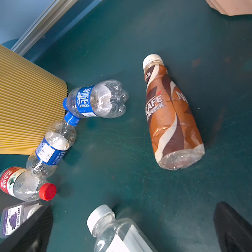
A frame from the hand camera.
Which direction along each gripper axis, and how far, to get the fingertips on the purple-labelled bottle at (14, 219)? Reply in plain English.
Answer:
Approximately 25.4 cm to the left, 28.2 cm down and 18.6 cm forward.
Euclidean distance, fingertips → the red-labelled bottle at (10, 180)? Tell me briefly.
Answer:
About 40.4 cm.
How far to the side of the end effector does the brown bottle at (172, 113) lie? Reply in plain English.
Answer:
5.4 cm to the right to line up with the brown bottle at (172, 113).
how far away is the brown bottle at (172, 113) from the camera in this shot
Tell me briefly.
Answer:
Estimated at 19.5 cm.
State the up/down offset of the brown bottle at (172, 113) from the gripper's pointing line in the gripper's frame. Tell me briefly.
Answer:
Moving 0.3 cm up aligns it.
